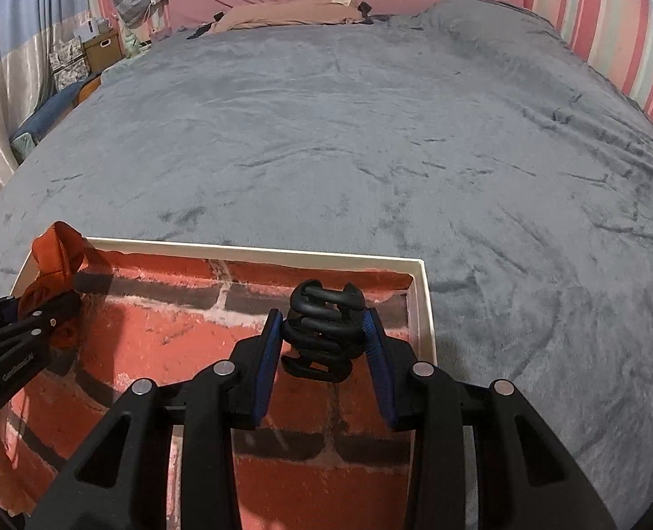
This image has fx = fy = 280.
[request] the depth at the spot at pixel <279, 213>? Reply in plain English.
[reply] Estimated at 20.7cm.
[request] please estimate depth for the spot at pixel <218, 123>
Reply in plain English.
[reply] It's about 29.2cm away.
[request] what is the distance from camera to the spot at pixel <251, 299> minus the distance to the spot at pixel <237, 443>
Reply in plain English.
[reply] I'd say 4.6cm.
